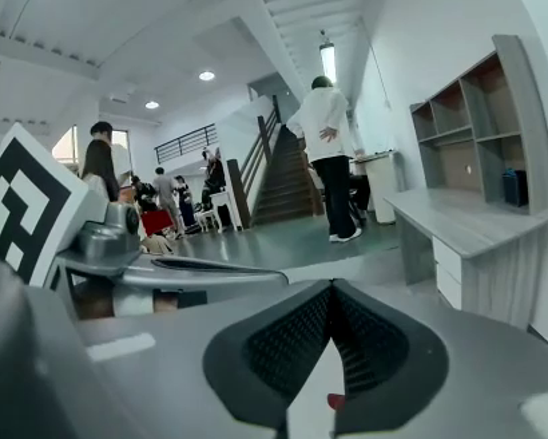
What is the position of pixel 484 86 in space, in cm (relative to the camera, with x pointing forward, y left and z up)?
(40.0, -80.5, 51.7)

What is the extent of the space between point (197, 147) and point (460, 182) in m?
4.64

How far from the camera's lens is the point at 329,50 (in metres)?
1.94

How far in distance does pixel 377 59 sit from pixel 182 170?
4.41 m

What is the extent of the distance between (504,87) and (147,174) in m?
6.01

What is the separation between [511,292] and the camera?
15.09 inches

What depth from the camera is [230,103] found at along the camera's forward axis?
12.792 ft

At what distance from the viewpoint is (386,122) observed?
1987 millimetres

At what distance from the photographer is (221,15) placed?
1.38m

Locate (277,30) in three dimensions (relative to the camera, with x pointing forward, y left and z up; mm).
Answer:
(1852, 118, 2239)

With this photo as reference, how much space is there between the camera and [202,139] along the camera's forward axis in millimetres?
4218

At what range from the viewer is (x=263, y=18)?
4.969 ft

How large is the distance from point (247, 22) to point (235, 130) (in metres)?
2.37

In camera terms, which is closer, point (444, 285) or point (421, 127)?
point (444, 285)

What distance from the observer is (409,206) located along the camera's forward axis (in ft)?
2.80

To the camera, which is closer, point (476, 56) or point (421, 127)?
point (476, 56)

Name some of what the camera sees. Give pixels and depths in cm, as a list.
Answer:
- desk [484,222]: 41.1 cm

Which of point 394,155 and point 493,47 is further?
point 394,155
